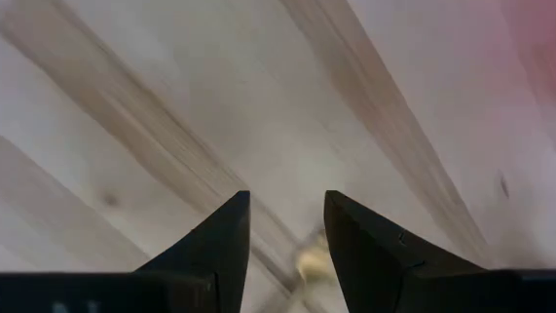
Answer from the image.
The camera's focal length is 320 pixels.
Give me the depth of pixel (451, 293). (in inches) around 2.0 in
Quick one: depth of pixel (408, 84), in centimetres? around 12.4 cm
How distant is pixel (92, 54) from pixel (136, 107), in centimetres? around 2.3 cm
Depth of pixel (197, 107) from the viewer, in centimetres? around 12.0 cm
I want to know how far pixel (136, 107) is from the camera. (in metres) around 0.117 m
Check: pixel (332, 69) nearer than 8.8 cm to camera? no
